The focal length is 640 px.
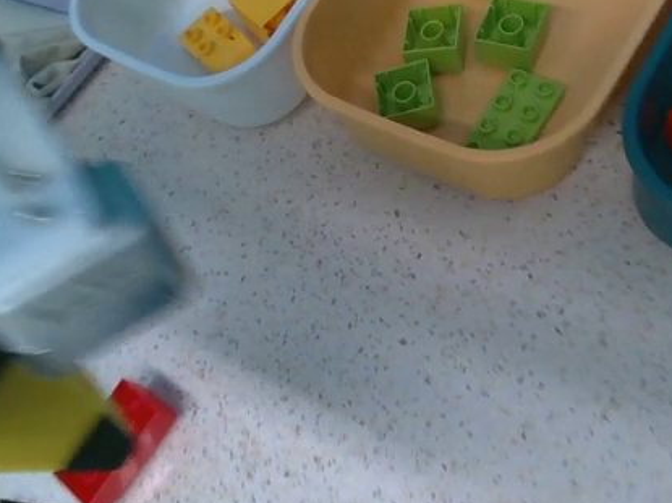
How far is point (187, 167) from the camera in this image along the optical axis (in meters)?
0.418

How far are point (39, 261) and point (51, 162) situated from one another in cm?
2.9

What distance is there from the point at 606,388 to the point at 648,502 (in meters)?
0.053

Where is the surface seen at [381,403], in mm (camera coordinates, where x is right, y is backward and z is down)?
(23, -318, 78)

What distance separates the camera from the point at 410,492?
296 mm

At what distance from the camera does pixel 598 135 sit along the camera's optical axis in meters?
0.338

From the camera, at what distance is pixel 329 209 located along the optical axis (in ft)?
1.223

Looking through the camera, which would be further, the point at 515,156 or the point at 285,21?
the point at 285,21

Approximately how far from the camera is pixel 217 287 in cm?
37.6

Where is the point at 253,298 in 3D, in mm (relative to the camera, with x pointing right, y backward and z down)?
(-47, -365, 27)

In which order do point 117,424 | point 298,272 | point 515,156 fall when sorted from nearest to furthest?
point 117,424
point 515,156
point 298,272

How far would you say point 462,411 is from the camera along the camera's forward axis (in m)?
0.304

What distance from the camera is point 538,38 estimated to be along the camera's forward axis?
1.148 feet

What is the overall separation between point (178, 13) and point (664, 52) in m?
0.328

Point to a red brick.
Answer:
(143, 447)

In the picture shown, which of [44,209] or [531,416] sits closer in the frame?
[44,209]

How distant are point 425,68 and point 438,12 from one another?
0.122ft

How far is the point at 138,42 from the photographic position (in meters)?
0.452
